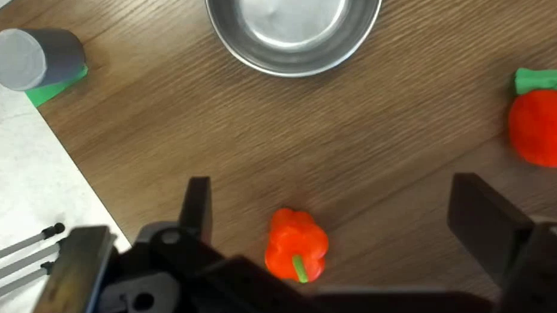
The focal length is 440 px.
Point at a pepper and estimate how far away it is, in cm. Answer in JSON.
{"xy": [297, 247], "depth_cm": 33.7}
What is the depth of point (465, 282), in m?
0.385
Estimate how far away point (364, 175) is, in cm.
36.8
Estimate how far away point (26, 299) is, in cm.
124.3
